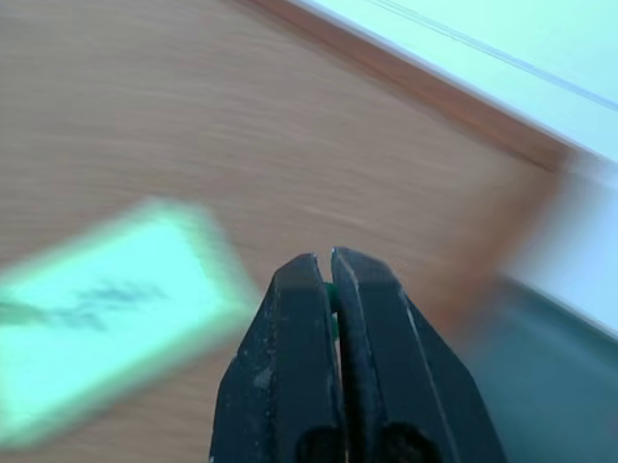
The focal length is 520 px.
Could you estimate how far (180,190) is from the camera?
7.21 inches

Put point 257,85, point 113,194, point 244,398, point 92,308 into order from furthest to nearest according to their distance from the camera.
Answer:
point 257,85 > point 113,194 > point 92,308 > point 244,398

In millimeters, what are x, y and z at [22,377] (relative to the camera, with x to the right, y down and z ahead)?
(-83, 43, 147)

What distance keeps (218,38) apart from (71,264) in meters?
0.120

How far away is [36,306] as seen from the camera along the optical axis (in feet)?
0.519

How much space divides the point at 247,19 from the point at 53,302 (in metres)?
0.151

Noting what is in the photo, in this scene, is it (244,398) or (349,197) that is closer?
(244,398)

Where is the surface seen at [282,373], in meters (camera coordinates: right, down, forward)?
(-0.003, 0.018, 0.066)

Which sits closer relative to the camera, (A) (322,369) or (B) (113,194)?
(A) (322,369)

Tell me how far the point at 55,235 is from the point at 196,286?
54 millimetres

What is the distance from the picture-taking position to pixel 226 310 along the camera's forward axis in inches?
6.32

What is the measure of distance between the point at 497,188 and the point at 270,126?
0.086m

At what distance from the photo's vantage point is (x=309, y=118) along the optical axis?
203 millimetres

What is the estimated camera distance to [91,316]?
0.516 ft

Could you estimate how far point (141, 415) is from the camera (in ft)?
0.471

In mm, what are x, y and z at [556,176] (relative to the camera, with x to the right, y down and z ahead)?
(87, -20, 187)

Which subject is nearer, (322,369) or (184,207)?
(322,369)

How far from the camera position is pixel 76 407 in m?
0.143

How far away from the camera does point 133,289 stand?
0.163 meters

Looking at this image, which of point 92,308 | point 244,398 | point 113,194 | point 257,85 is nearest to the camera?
point 244,398

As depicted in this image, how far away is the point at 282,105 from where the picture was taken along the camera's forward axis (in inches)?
8.11

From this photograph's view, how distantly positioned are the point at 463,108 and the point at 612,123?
6.8cm

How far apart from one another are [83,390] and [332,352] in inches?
4.17
